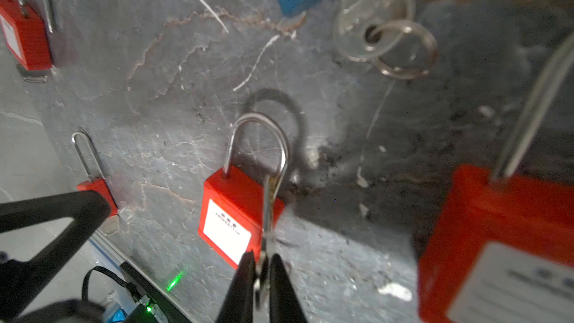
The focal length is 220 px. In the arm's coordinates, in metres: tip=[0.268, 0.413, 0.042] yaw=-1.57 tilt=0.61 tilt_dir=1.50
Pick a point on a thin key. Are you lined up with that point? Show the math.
Thin key: at (268, 207)
Where the gripper would land, going straight down: (287, 222)
Offset right in the picture ≈ -0.003 m
Offset up in the picture ≈ 0.020 m
Picture right, in the arm's axes = (cos(yaw), sin(yaw)) = (cos(-1.57), sin(-1.57)) = (0.001, -1.000)
Picture up, in the arm's axes = (-sin(yaw), cos(yaw)) = (1.000, 0.001)
Move = offset right · picture right + offset up · picture up = -0.003 · (0.001, -1.000) + 0.020 · (1.000, 0.001) = (0.020, 0.003) m
Goal = tip + move = (0.268, 0.413) + (0.020, 0.003) = (0.288, 0.416) m
Length of the move = √(0.020² + 0.003²) = 0.02022 m
Lined up (within 0.02 m)? 0.02022 ≥ 0.02, so no
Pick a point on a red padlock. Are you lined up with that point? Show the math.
Red padlock: at (233, 214)
Where the gripper would land, going straight down: (287, 222)
Offset right in the picture ≈ -0.019 m
Offset up in the picture ≈ 0.011 m
Picture right, in the arm's axes = (cos(yaw), sin(yaw)) = (cos(-1.57), sin(-1.57)) = (0.001, -1.000)
Picture up, in the arm's axes = (-sin(yaw), cos(yaw)) = (1.000, 0.001)
Move = offset right · picture right + offset up · picture up = -0.019 · (0.001, -1.000) + 0.011 · (1.000, 0.001) = (0.011, 0.019) m
Goal = tip + move = (0.268, 0.413) + (0.011, 0.019) = (0.279, 0.432) m
Length of the move = √(0.011² + 0.019²) = 0.022 m
Lined up (within 0.02 m)? 0.022 ≥ 0.02, so no
